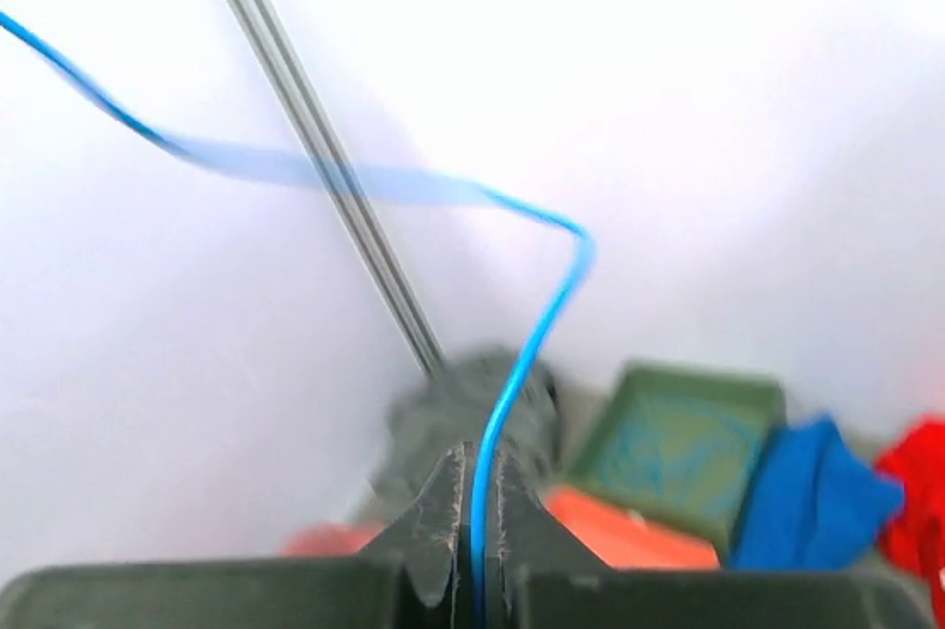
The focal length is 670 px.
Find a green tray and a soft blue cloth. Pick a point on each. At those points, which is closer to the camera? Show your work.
Green tray: at (671, 454), depth ≈ 75.2 cm
Soft blue cloth: at (819, 507), depth ≈ 58.1 cm
Comparison: 58.1 < 75.2
Answer: soft blue cloth
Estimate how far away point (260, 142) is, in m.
0.743
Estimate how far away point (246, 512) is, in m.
0.801
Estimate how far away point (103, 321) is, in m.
0.644
